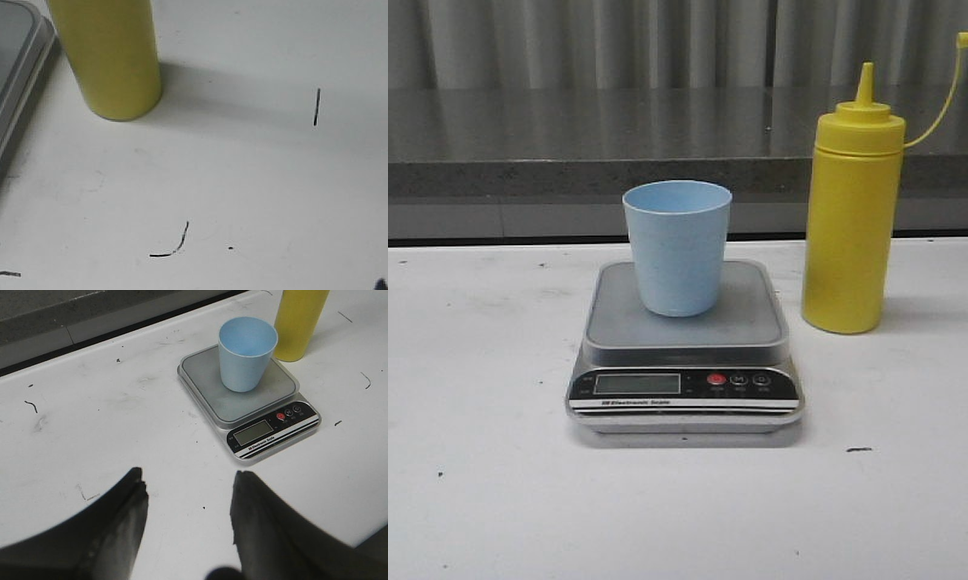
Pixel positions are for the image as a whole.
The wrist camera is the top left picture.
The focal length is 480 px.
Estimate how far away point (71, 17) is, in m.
0.287
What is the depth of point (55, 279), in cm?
32.4
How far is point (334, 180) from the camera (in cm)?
37.6
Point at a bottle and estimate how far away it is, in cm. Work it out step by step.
Pixel: (108, 46)
Endpoints: (65, 54), (155, 41)
Size in pixels = √((155 - 65)² + (54 - 41)²) = 91 px
Real size ≈ 6.0 cm
Distance = focal length · real size / size in pixels = 480 · 6.0 / 91 = 31.6 cm
